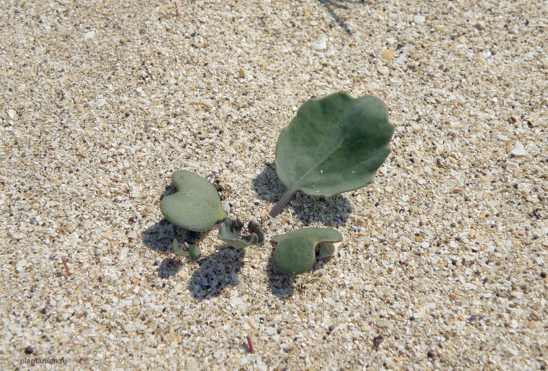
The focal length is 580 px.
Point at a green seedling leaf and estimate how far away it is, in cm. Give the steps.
Position in the image: (332, 146)
Edge pixels: (268, 213), (386, 107)
Span in pixels = √((386 − 268)² + (213 − 107)²) = 159 px
Real span ≈ 4.5 cm
Distance = focal length × real span ÷ span in pixels = 580 × 4.5 ÷ 159 = 16.4 cm
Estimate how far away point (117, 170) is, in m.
0.17
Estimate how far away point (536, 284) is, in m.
0.15
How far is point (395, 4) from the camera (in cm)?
21.7
